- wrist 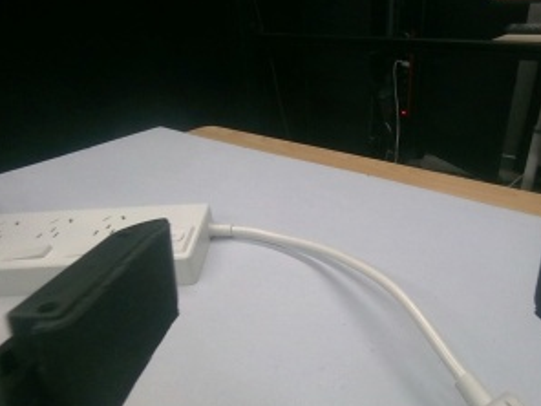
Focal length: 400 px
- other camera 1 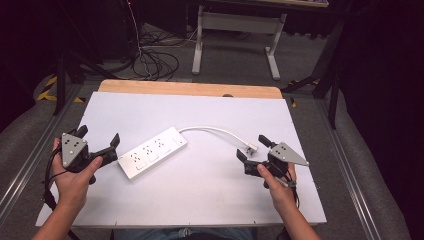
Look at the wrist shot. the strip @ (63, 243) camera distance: 321 mm
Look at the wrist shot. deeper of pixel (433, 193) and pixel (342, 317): Pixel (433, 193)
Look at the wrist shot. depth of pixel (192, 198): 435 mm
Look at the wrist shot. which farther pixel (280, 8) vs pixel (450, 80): Pixel (450, 80)
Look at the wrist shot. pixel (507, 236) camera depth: 321 mm
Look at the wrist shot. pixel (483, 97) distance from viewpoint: 1914 mm
